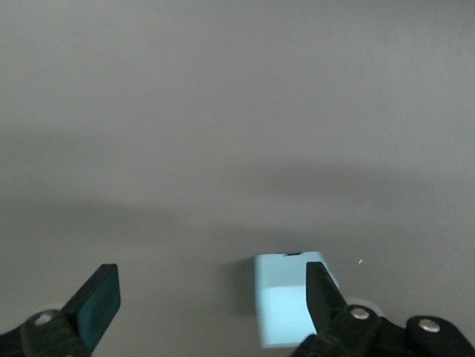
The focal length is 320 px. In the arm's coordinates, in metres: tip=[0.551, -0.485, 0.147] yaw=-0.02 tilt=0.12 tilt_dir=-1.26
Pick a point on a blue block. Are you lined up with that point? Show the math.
Blue block: pixel (288, 297)
Where the gripper would land: (217, 196)
Gap right in the picture ≈ 0.059 m
Gap up in the picture ≈ -0.074 m
Picture right, in the arm's axes = (cos(yaw), sin(yaw)) = (cos(-0.02), sin(-0.02)) = (1.000, -0.020)
Picture up, in the arm's axes = (-sin(yaw), cos(yaw)) = (0.020, 1.000)
Move = gap right · picture right + gap up · picture up = 0.059 · (1.000, -0.020) + (-0.074) · (0.020, 1.000) = (0.058, -0.075) m
Target = tip + move = (0.551, -0.485) + (0.058, -0.075) = (0.609, -0.560) m
Length of the move = √(0.058² + (-0.075)²) = 0.095 m
Lined up (within 0.02 m)? 0.095 ≥ 0.02, so no
